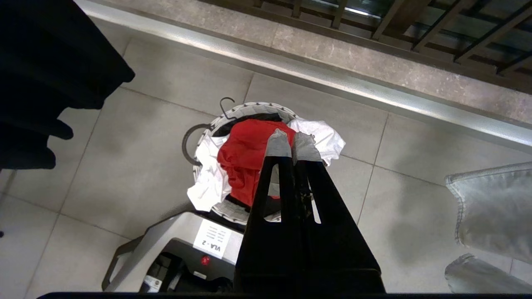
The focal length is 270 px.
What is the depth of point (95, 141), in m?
1.173
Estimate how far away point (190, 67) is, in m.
1.182
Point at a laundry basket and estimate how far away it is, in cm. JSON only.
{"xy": [226, 209], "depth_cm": 80.2}
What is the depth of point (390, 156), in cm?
110.3
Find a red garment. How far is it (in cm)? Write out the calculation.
Location: (241, 154)
Edge pixels: (229, 184), (272, 121)
Span in the image = √((272 - 229)² + (184 - 121)²) = 76 px
Actual span ≈ 20.9 cm
Distance = focal length × actual span / span in the image = 270 × 20.9 / 76 = 74.2 cm
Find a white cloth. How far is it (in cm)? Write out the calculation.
Location: (329, 144)
Edge pixels: (302, 118), (339, 156)
Span in the image = √((339 - 302)² + (156 - 118)²) = 53 px
Actual span ≈ 15.2 cm
Distance = focal length × actual span / span in the image = 270 × 15.2 / 53 = 77.4 cm
